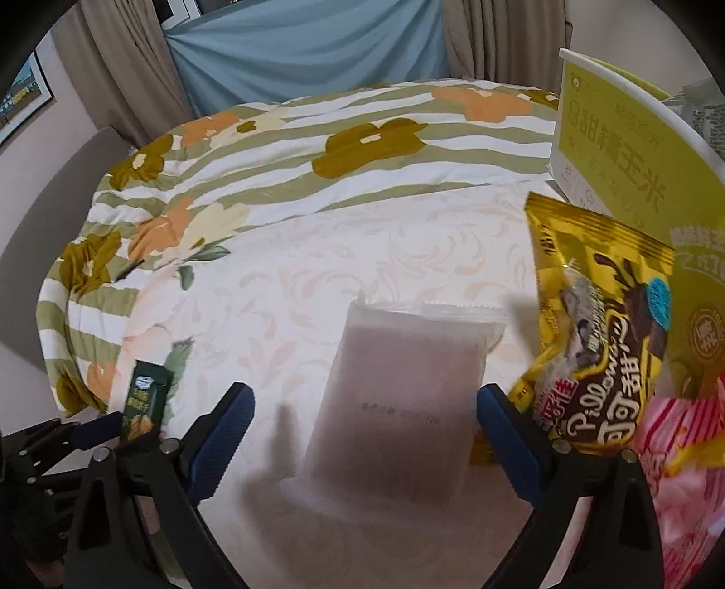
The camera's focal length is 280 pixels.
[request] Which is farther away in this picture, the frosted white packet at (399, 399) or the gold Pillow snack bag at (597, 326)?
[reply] The frosted white packet
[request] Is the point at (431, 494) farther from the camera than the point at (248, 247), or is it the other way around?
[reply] The point at (248, 247)
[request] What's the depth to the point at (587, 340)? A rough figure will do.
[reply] About 3 inches
